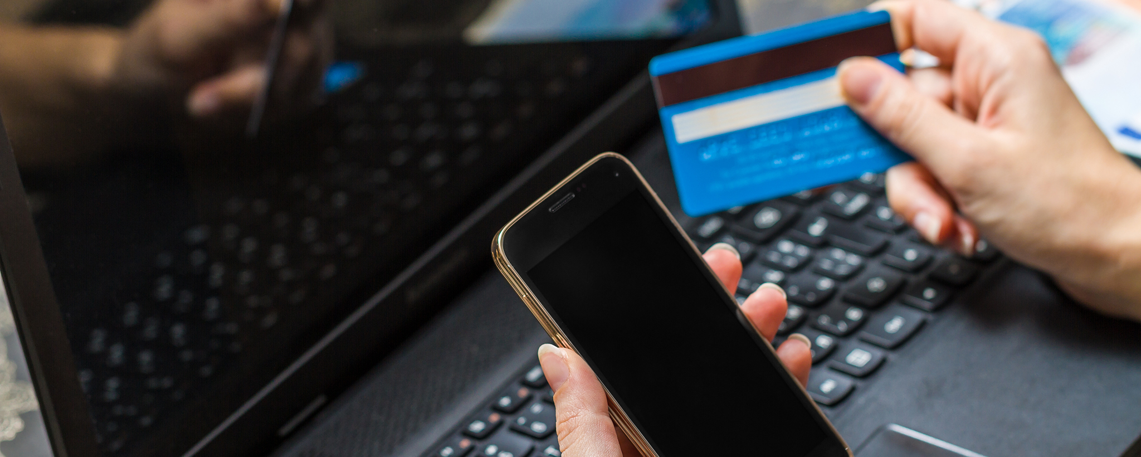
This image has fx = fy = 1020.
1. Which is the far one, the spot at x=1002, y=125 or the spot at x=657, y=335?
spot at x=1002, y=125
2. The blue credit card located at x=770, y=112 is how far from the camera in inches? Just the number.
13.9
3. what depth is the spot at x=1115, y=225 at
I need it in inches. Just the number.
13.4
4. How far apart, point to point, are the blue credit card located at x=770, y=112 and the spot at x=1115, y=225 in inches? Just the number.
4.7
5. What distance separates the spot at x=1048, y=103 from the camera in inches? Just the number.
13.7
